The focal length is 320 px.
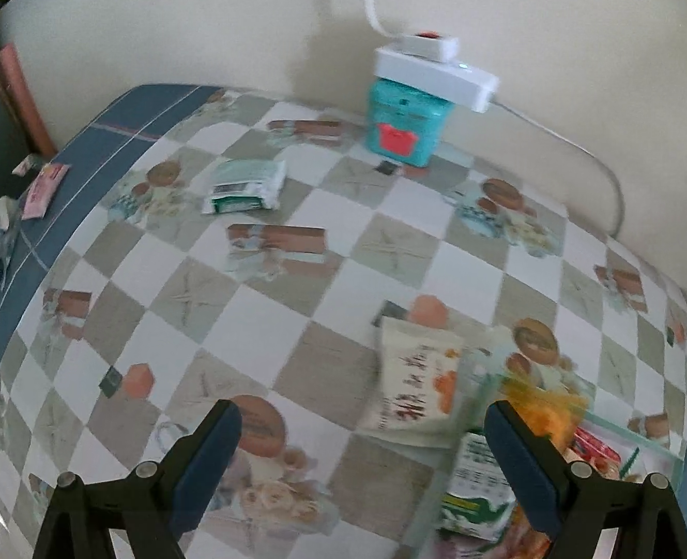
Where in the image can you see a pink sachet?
(44, 188)

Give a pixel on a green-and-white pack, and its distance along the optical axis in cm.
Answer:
(246, 188), 27.2 cm

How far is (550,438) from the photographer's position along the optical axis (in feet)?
0.472

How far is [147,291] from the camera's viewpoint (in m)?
0.249

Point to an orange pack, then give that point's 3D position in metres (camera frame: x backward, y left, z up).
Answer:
(543, 410), at (-0.158, -0.125, -0.079)

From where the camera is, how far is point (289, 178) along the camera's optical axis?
317 mm

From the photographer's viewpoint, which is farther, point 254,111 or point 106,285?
point 254,111

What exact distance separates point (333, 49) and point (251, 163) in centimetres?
19.1

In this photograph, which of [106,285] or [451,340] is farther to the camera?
[106,285]

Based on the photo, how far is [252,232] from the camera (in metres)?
0.281

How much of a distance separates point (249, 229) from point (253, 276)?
0.052m

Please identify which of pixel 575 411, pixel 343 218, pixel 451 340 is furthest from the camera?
pixel 343 218

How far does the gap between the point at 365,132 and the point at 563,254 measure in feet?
0.892

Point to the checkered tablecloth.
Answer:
(258, 312)

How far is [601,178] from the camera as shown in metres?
0.276

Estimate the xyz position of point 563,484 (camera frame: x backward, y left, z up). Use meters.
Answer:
(-0.053, -0.055, -0.050)

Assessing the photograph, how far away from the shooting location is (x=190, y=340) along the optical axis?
230mm

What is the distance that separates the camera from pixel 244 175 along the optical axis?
0.280 metres

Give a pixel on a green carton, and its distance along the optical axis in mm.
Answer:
(475, 493), 140 mm

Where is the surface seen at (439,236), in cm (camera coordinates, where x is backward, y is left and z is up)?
(-28.8, -8.9, 4.1)

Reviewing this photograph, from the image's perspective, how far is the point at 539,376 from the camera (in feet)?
0.736

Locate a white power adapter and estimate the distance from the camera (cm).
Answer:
[431, 48], 22.4 cm

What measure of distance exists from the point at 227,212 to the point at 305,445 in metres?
0.221
